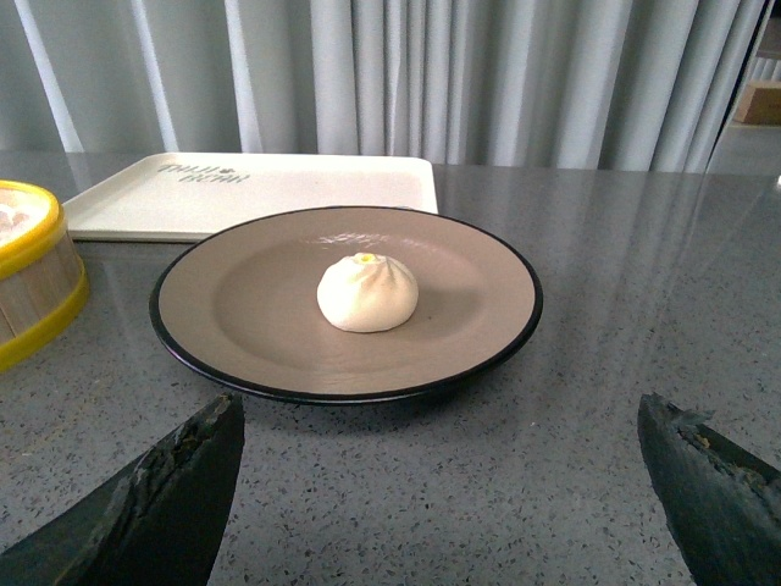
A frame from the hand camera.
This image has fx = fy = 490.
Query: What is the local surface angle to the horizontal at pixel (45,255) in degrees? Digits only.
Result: 81
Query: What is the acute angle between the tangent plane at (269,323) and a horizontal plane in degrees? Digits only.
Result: 16
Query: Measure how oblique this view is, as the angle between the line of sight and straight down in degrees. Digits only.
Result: 60
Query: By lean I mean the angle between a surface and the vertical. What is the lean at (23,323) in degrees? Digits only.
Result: 1
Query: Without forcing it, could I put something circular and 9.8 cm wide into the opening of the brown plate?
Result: Yes.
